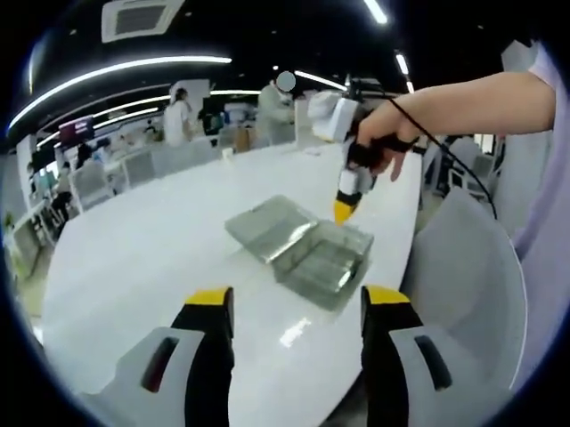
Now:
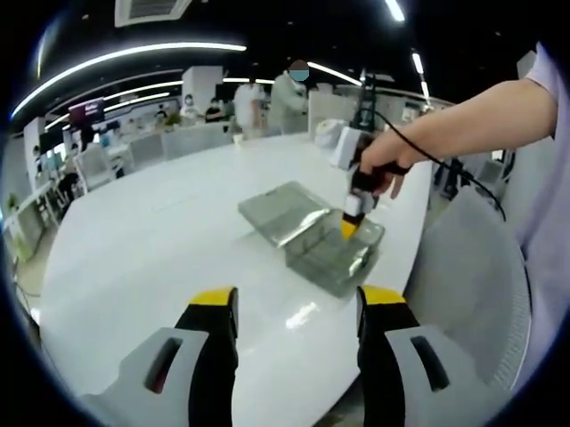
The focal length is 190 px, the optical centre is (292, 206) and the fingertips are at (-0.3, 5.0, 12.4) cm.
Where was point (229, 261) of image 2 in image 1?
[219, 279]
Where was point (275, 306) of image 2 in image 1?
[267, 321]
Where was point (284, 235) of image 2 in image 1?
[272, 251]
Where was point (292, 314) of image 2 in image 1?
[285, 329]
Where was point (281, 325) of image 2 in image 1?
[275, 339]
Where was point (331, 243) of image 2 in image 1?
[320, 255]
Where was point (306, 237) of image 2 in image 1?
[295, 251]
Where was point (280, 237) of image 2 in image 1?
[269, 253]
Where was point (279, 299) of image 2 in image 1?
[270, 314]
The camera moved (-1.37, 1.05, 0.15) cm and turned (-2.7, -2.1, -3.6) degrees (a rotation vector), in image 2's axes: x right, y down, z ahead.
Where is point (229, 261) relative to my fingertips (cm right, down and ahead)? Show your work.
Same point in image 1: (219, 279)
Lens distortion: too large to triangulate
Depth ≈ 31.2 cm
Right of the camera ≈ -11.1 cm
Down from the camera ≈ 9.7 cm
From the fingertips = (right, down, depth) - fingertips = (-11.1, 9.7, 31.2) - (-0.3, 5.0, 12.4) = (-10.8, 4.7, 18.8) cm
Would closing now pinch that exact spot? no
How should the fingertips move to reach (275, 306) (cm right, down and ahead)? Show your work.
Same point in image 1: (267, 321)
Lens distortion: too large to triangulate
Depth ≈ 24.0 cm
Right of the camera ≈ -2.5 cm
Down from the camera ≈ 14.1 cm
From the fingertips = (right, down, depth) - fingertips = (-2.5, 14.1, 24.0) - (-0.3, 5.0, 12.4) = (-2.2, 9.1, 11.6) cm
Would closing now pinch that exact spot? no
